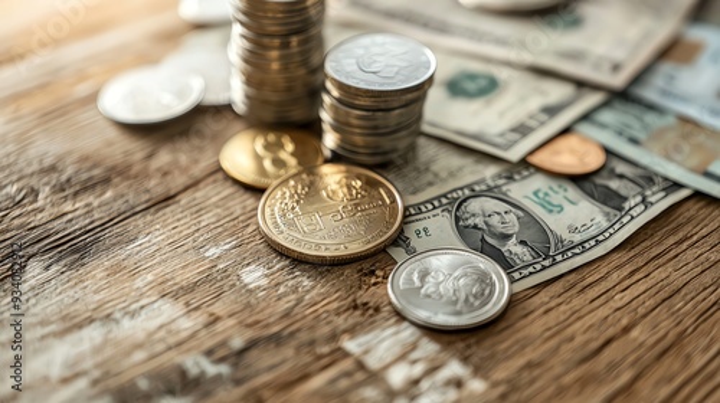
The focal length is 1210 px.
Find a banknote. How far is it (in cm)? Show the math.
Pixel: (534, 216)
Edge pixels: (405, 225), (690, 193)
Span in pixels = sqrt((690 - 405)^2 + (225 - 193)^2) = 287 px
Physical span: about 6.0 cm
Depth = focal length * physical span / span in pixels = 1210 * 6.0 / 287 = 25.3 cm
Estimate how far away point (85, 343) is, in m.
0.228
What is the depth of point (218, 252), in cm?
24.6
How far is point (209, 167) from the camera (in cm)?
26.9
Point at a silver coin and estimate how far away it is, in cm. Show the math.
Pixel: (450, 288)
Edge pixels: (388, 287), (510, 290)
Span in pixels = sqrt((510 - 388)^2 + (290 - 287)^2) = 122 px
Physical span: about 2.4 cm
Depth = focal length * physical span / span in pixels = 1210 * 2.4 / 122 = 23.8 cm
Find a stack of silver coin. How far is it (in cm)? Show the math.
Pixel: (375, 95)
Edge pixels: (352, 160), (396, 35)
Span in pixels = sqrt((396 - 352)^2 + (160 - 35)^2) = 133 px
Physical span: about 2.9 cm
Depth = focal length * physical span / span in pixels = 1210 * 2.9 / 133 = 26.4 cm
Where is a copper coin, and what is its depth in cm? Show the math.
Pixel: (330, 213)
Edge pixels: (258, 218), (402, 210)
Span in pixels = sqrt((402 - 258)^2 + (218 - 210)^2) = 144 px
Physical span: about 3.0 cm
Depth = focal length * physical span / span in pixels = 1210 * 3.0 / 144 = 25.2 cm
